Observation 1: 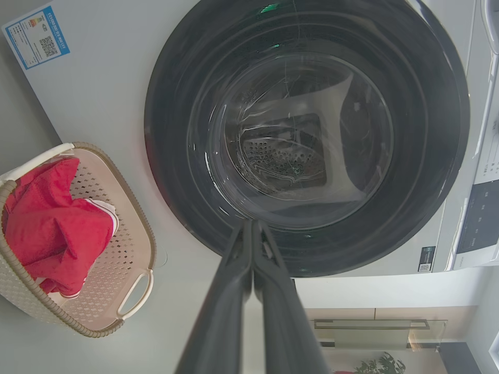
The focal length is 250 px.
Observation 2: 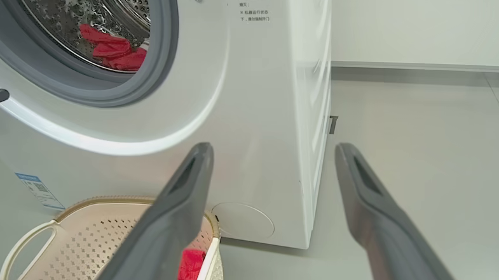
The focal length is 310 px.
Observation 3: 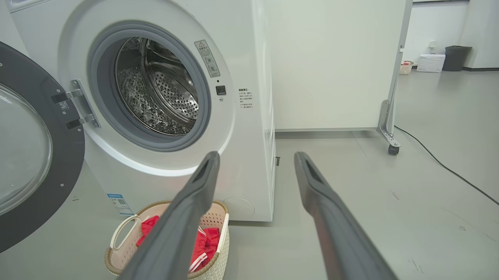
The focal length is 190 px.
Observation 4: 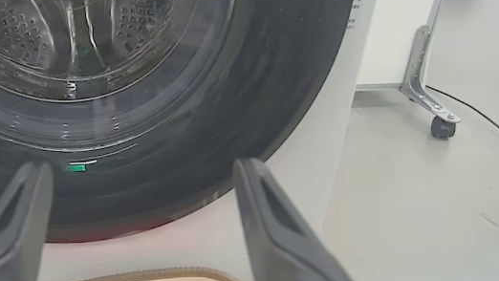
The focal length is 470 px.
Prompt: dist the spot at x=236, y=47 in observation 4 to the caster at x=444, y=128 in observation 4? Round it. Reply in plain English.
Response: 93 cm or so.

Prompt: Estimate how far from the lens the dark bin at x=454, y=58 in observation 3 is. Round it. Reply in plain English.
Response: 210 cm or so.

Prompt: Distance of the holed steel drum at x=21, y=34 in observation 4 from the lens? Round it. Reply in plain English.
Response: I'd say 40 cm.

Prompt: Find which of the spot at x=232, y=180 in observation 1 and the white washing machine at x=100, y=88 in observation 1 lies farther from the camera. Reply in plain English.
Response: The spot at x=232, y=180 in observation 1 is further away.

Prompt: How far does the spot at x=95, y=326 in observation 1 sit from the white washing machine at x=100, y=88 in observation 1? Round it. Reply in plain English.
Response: Best guess: 37 cm.

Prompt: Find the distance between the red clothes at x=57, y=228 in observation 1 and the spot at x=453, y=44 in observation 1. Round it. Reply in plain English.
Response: Approximately 56 cm.

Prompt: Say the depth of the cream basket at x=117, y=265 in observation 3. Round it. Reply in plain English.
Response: That's 43 cm.

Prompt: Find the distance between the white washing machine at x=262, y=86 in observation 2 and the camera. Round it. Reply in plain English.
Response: It's about 34 cm away.

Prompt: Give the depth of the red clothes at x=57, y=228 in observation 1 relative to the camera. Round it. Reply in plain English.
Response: The red clothes at x=57, y=228 in observation 1 sits about 34 cm away.

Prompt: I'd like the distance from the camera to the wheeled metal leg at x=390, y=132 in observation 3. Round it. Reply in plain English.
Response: Roughly 103 cm.

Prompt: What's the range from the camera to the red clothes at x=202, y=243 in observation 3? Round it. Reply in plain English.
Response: The red clothes at x=202, y=243 in observation 3 sits about 51 cm away.

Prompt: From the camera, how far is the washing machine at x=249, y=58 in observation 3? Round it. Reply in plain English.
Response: 38 cm.

